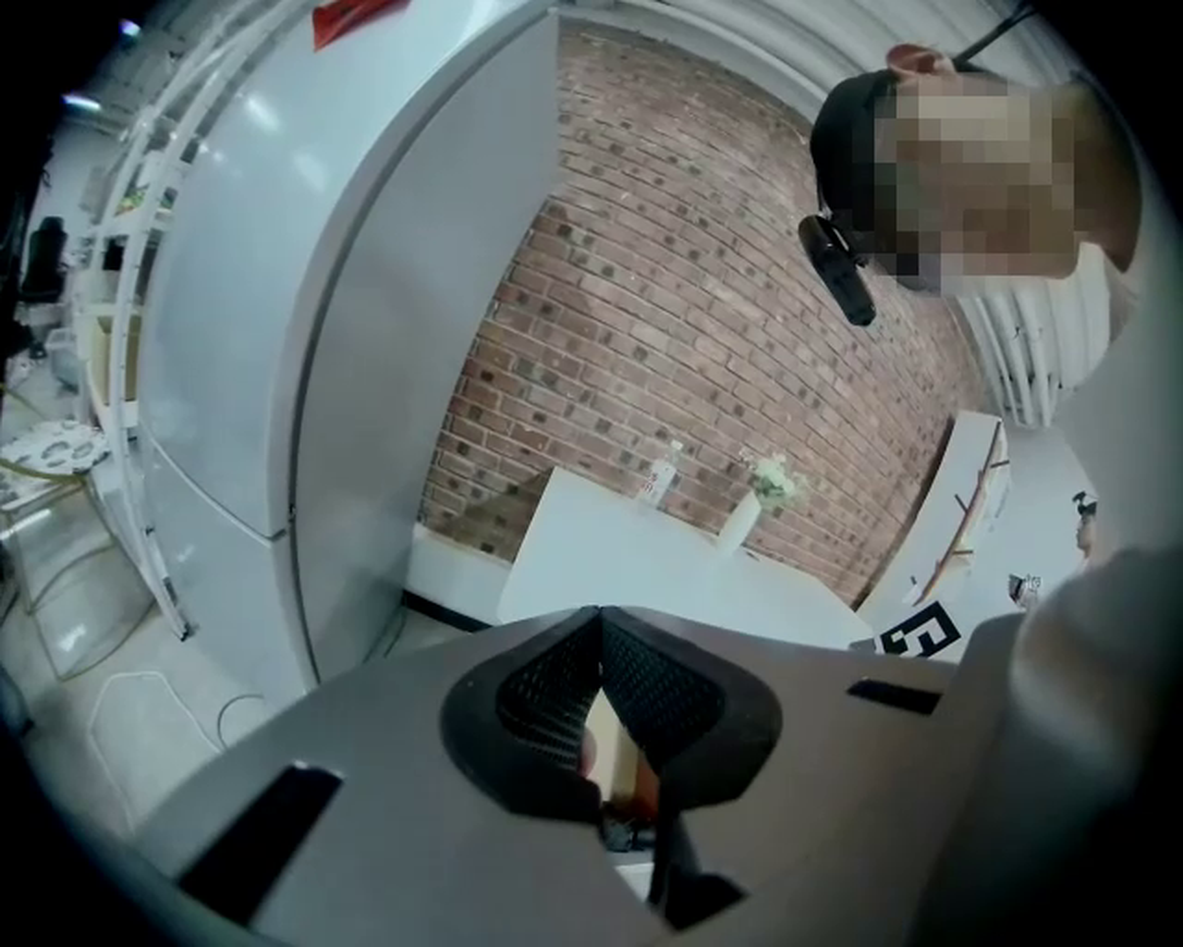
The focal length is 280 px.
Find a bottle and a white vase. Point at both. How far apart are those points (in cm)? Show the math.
Bottle: pixel (662, 472), depth: about 72.2 cm
White vase: pixel (745, 515), depth: about 74.8 cm
Gap across the image: about 28.7 cm
Depth gap = 74.8 - 72.2 = 2.6 cm
Straight-line distance = sqrt(gap across the image^2 + depth gap^2) = sqrt(28.7^2 + 2.6^2) = 28.8 cm
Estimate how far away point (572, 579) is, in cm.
37.1
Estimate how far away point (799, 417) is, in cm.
83.9
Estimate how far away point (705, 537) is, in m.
0.851
